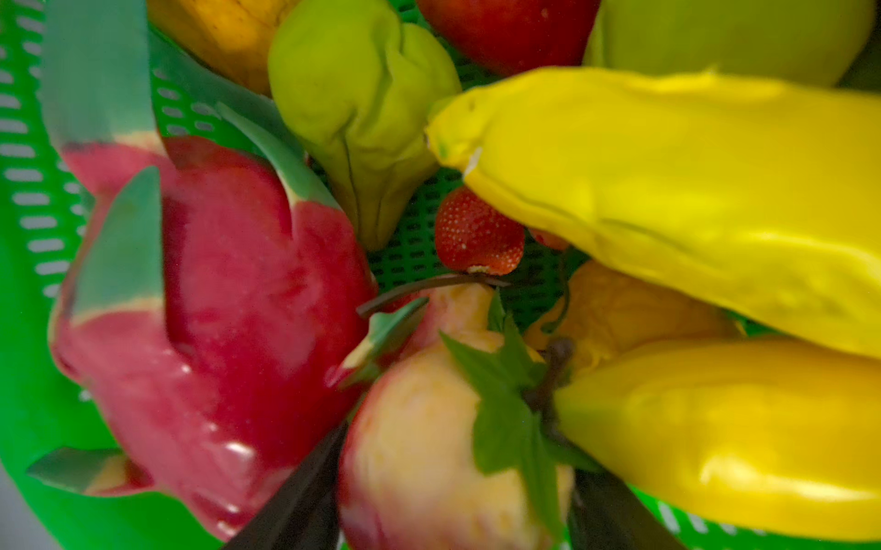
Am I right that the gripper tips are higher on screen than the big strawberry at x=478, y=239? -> No.
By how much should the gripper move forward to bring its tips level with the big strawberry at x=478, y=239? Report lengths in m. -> Approx. 0.051 meters.
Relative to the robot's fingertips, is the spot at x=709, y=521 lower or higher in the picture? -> The spot at x=709, y=521 is lower in the picture.
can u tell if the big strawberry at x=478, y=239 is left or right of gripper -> I'm going with right.
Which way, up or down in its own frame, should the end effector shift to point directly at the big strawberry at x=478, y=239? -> Shift up.
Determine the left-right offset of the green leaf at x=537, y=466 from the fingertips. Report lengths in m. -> Close to 0.020 meters to the right.
